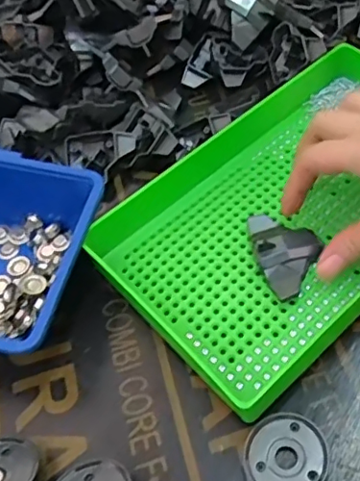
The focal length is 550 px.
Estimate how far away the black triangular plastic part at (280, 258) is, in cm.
33.3
